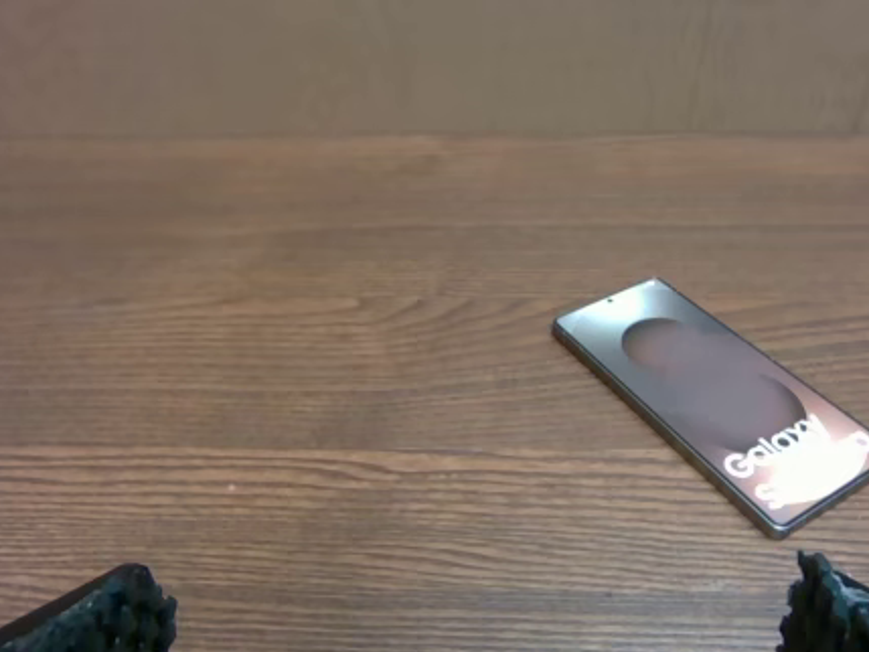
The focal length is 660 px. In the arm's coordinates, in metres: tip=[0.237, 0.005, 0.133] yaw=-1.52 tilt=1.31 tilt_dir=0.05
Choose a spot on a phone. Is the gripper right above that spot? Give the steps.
Phone: pixel (772, 442)
Where the gripper would land: below the image
Offset right in the image ≈ 0.133 m
Offset up in the image ≈ 0.153 m
Image right, in the arm's axes = (cos(yaw), sin(yaw)) = (cos(-1.52), sin(-1.52)) = (0.051, -0.999)
Image up, in the arm's axes = (-sin(yaw), cos(yaw)) = (0.999, 0.051)
Move = offset right × image right + offset up × image up = 0.133 × (0.051, -0.999) + 0.153 × (0.999, 0.051) = (0.160, -0.125) m
Target = tip + move = (0.237, 0.005) + (0.160, -0.125) = (0.397, -0.120) m
Distance to move = √(0.160² + (-0.125)²) = 0.203 m
Lined up (within 0.02 m)? 0.203 ≥ 0.02, so no
